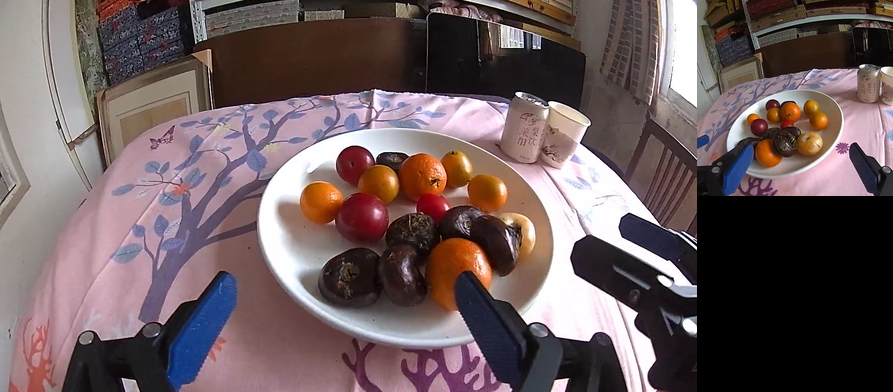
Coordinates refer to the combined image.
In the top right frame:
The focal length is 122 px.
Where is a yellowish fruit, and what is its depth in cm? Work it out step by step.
Pixel: (810, 143)
Edge pixels: (797, 144), (823, 144)
Size in the image = 823 - 797 = 26 px
Real size ≈ 4.0 cm
Distance from the camera = focal length · real size / size in the image = 122 · 4.0 / 26 = 18.8 cm
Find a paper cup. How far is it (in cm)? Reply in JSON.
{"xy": [892, 85], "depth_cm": 21.7}
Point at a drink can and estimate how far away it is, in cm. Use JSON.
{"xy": [868, 83], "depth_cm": 25.3}
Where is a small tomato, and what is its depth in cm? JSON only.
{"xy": [786, 123], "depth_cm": 23.9}
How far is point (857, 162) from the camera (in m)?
0.093
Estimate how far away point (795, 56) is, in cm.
102.8
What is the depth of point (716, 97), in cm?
126.0
